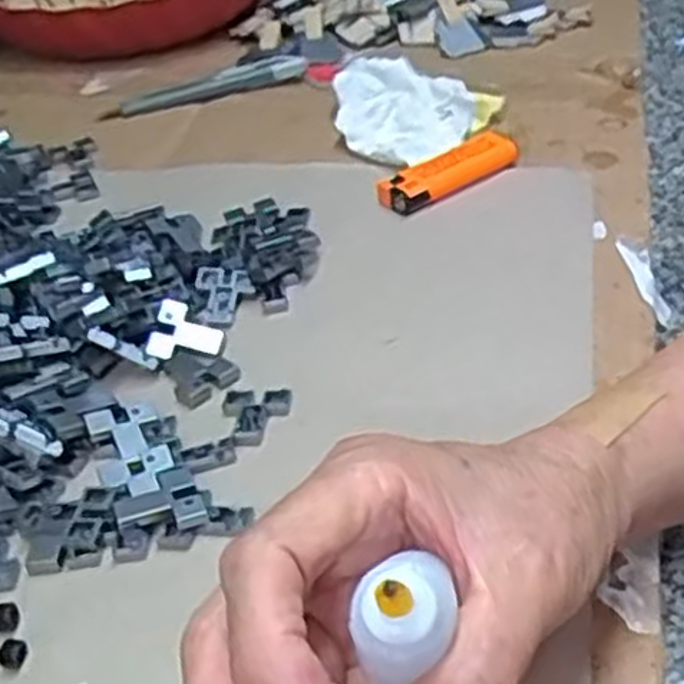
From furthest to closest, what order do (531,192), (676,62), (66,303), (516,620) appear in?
(676,62), (531,192), (66,303), (516,620)

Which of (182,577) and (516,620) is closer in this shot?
(516,620)

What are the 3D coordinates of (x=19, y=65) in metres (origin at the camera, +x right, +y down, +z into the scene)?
(-0.218, -0.187, 0.731)

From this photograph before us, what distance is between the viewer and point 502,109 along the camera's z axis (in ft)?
1.92

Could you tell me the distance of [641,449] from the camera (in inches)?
11.37

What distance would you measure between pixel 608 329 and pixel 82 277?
0.23 metres

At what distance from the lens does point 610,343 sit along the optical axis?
42.5 centimetres

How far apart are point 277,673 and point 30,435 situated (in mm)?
214

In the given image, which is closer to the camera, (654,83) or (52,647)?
(52,647)

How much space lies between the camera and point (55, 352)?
1.431 feet

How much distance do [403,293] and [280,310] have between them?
58mm

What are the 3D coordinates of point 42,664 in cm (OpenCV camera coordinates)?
(-9.4, 10.2, 31.9)

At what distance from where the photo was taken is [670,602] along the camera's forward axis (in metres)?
0.32

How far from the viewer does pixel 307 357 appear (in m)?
0.43

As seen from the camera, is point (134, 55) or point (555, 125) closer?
point (555, 125)

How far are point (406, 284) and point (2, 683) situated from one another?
0.25 metres

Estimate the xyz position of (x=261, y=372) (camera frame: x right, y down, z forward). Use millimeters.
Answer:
(-33, 13, 426)

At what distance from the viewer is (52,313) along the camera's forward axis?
0.45 meters

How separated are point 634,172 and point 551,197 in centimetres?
5.1

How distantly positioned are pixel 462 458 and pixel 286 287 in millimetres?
232

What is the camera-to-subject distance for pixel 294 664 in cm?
20.1

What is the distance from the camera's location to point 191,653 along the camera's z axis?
0.23 m

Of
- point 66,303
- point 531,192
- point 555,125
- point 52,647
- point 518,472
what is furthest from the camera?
point 555,125
